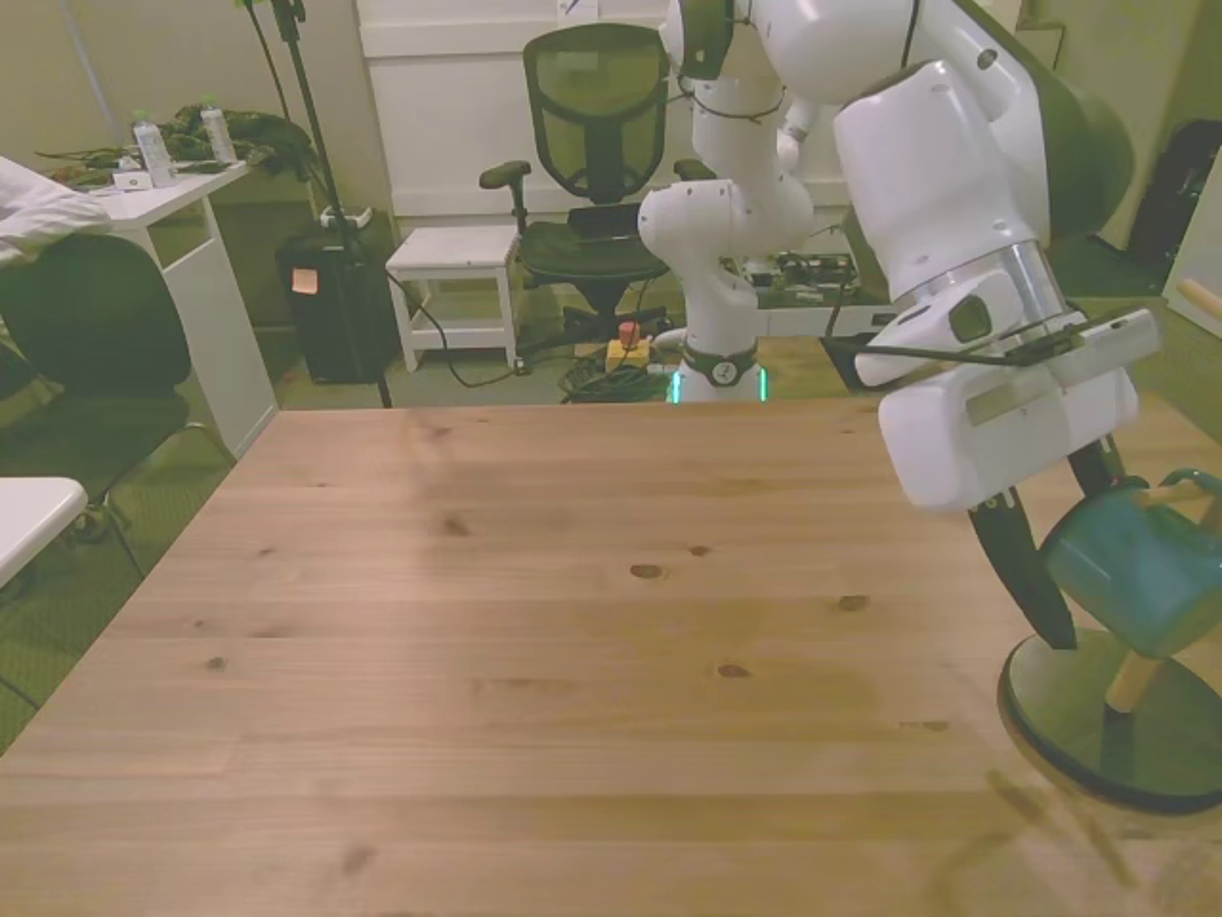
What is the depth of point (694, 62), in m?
0.78
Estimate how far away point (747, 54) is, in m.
0.77
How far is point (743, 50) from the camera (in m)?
0.77
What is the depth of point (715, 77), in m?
0.80
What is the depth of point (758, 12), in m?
0.67
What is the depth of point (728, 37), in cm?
75.6
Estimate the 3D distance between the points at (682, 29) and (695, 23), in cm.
1.8
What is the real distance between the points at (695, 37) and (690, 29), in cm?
0.9
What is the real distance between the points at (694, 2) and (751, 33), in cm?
6.4
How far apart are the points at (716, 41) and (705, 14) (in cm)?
2.6
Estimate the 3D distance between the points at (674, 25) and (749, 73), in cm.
9.3
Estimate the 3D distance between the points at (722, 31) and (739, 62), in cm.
5.0
